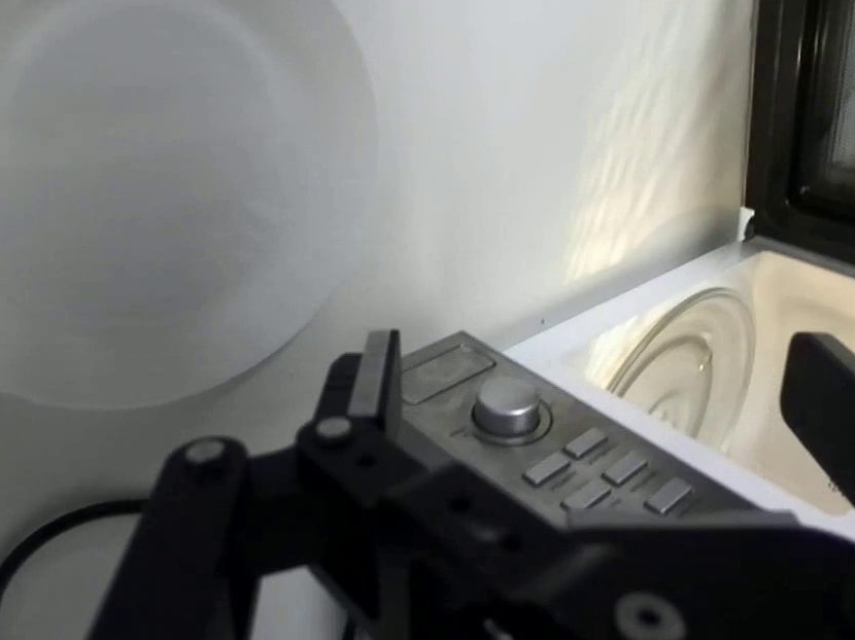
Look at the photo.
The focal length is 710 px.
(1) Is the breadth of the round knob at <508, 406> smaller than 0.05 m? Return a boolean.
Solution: True
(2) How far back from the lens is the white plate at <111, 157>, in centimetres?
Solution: 26.1 cm.
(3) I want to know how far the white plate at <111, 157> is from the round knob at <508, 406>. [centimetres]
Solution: 19.8 cm.
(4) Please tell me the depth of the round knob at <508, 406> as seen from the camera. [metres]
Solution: 0.331 m.
